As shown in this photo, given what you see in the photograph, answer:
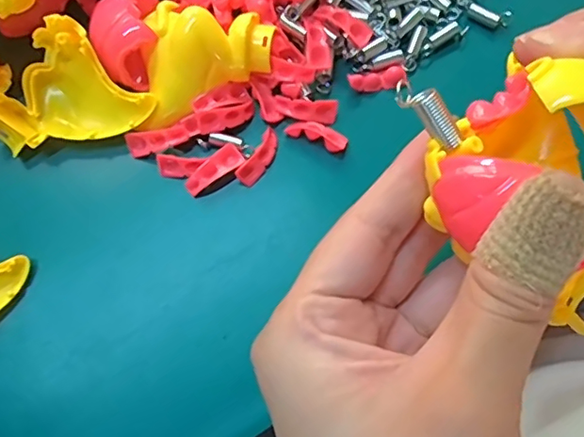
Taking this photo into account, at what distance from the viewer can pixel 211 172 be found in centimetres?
25.3

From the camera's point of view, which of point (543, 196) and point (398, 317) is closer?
point (543, 196)

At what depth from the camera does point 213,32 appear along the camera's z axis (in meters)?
0.25

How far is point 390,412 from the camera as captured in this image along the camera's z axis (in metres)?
0.12

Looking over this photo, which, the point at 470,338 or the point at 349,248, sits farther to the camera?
the point at 349,248

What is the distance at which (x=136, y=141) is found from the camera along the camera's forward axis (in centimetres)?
25.9

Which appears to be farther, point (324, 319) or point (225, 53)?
point (225, 53)

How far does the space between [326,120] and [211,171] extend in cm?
6.1

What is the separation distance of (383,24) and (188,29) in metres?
0.10

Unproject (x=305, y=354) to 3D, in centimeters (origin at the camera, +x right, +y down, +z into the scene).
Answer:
(0.4, 3.5, 14.1)

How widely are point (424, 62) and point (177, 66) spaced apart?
0.12 meters

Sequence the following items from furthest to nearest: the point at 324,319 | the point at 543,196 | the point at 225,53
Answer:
the point at 225,53 > the point at 324,319 > the point at 543,196

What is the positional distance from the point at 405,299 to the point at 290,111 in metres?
0.12

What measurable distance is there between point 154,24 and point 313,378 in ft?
0.61

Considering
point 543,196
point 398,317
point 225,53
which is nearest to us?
point 543,196

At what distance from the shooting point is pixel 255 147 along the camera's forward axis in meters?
0.26

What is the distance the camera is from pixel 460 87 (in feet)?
0.92

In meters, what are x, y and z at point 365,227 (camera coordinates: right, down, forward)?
(0.021, 0.003, 0.155)

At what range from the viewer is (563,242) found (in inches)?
4.73

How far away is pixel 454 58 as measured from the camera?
0.28 metres

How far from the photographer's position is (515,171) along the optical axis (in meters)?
0.13

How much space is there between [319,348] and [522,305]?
0.164 feet

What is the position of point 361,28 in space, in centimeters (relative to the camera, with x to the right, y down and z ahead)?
(3.3, -9.1, 26.2)
